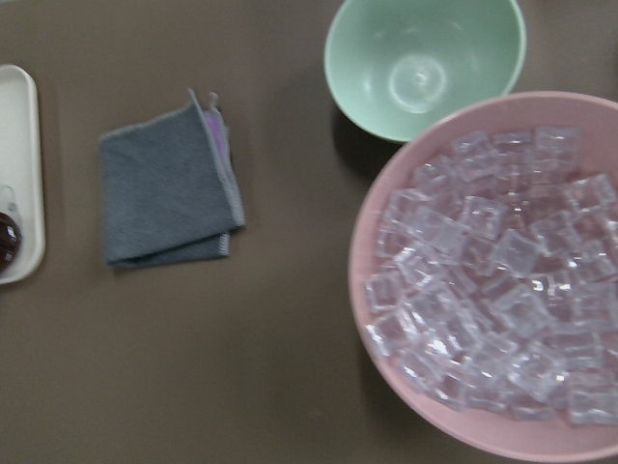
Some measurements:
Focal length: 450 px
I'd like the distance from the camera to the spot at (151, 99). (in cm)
About 44.7 centimetres from the camera.
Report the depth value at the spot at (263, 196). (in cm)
About 39.7 centimetres from the camera.
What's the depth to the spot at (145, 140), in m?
Depth: 0.420 metres.
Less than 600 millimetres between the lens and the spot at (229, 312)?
Yes
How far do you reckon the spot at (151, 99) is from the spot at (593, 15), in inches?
About 15.5 inches, straight-line.
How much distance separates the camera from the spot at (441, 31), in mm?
Around 360 millimetres.
